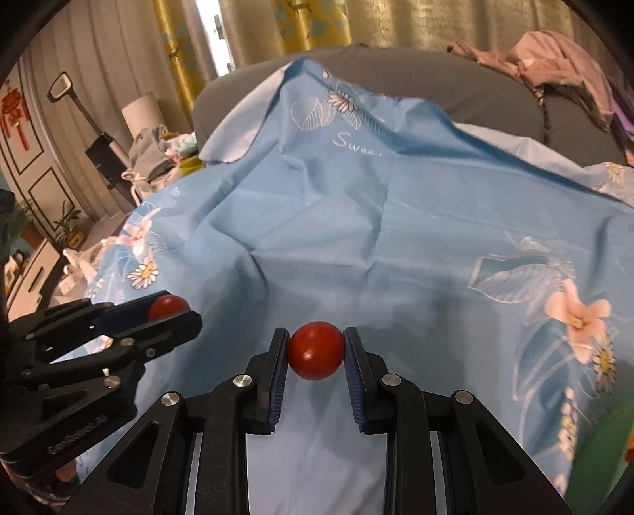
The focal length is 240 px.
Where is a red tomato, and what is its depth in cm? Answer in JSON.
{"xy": [316, 347], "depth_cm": 10.5}
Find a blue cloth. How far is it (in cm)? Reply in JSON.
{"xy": [361, 211], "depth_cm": 23.0}
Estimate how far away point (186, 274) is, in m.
0.230
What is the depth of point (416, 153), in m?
0.347
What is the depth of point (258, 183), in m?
0.342
